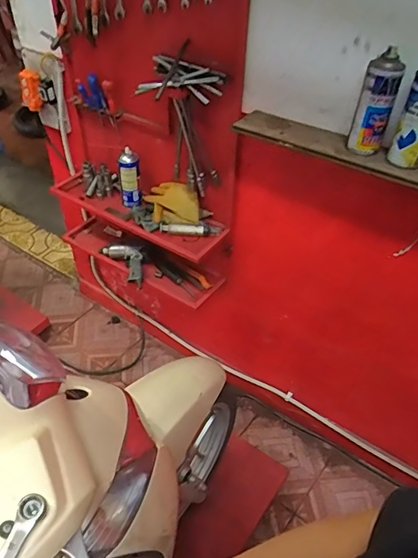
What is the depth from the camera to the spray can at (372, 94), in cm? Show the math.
Edges: (393, 45), (358, 155)
Actual size across the view ≈ 22.2 cm
Size in pixels = √((393 − 358)² + (155 − 45)²) = 115 px
Focal length ≈ 450 px
Distance = focal length × actual size ÷ size in pixels = 450 × 22.2 ÷ 115 = 86.9 cm
